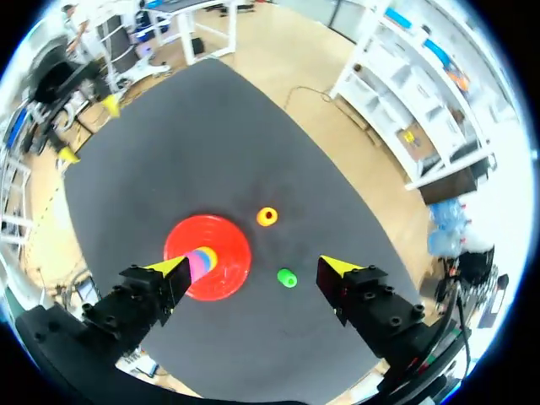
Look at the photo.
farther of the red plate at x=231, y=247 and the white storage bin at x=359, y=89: the white storage bin
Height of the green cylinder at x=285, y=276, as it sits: 53 mm
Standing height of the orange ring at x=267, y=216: 52 mm
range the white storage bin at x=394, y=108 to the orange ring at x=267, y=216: 1390 mm
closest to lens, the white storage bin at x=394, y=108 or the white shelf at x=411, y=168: the white storage bin
